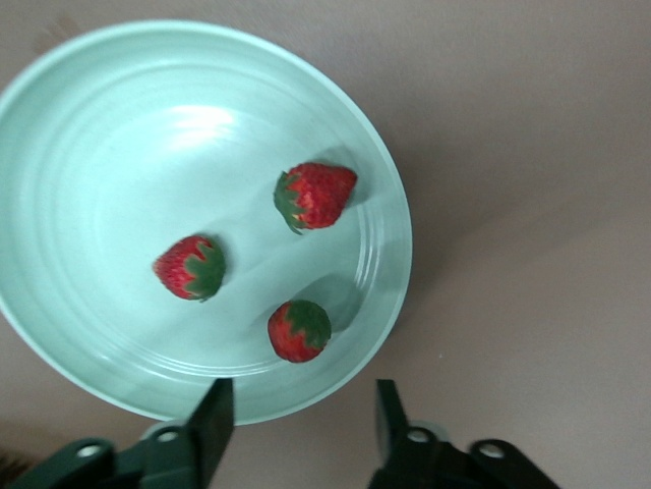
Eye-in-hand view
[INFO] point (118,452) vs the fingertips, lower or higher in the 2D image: lower
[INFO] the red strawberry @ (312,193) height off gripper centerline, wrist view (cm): up 8.5
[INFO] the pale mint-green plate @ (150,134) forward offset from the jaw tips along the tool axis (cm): 2.5
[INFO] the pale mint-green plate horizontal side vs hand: left
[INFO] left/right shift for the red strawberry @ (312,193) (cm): right 0.4
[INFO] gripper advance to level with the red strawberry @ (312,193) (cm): 0.6
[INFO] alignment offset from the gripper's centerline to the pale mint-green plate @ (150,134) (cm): left 7.2; up 11.3
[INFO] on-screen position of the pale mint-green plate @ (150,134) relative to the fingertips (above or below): above
